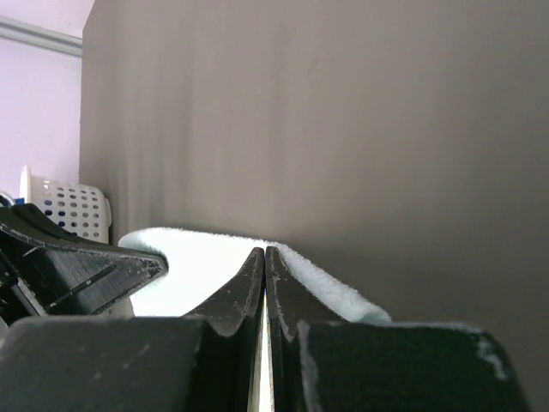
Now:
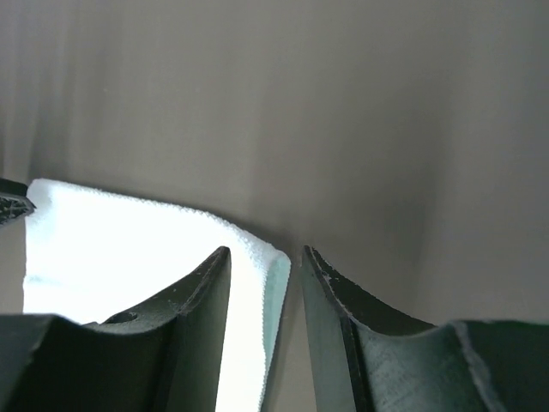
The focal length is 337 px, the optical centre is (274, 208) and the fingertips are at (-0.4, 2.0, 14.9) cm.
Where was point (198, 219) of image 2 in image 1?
[257, 244]
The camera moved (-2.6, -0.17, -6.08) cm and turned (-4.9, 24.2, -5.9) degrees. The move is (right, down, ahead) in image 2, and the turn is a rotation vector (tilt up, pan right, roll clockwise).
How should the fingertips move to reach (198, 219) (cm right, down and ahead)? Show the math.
Match in image 1: (257, 244)
Lens distortion: small
Without the rotation = (257, 244) rotated by (4.9, -24.2, 5.9) degrees = (100, 207)
Shift in x = 100 - 198 = -98 px
Pixels from centre = 100 - 274 = -174 px
Depth = (focal length · move right - pixels from centre · move ahead) / shift = (337 · (-2.6) - (-174) · (-6.08)) / (-98) = (-876.2 - 1057.92) / (-98) = -1934.12 / (-98) = 19.7 cm
Right of the camera = (x - centre x) · depth / focal length = (198 - 274) · 19.7 / 337 = -4.4 cm
Down from the camera = (y - centre y) · depth / focal length = (219 - 208) · 19.7 / 337 = 0.6 cm
From the fingertips = (right, down, depth) - fingertips = (-4.4, 0.6, 19.7) - (-0.4, 2.0, 14.9) = (-4.0, -1.4, 4.8) cm
Between the fingers? no
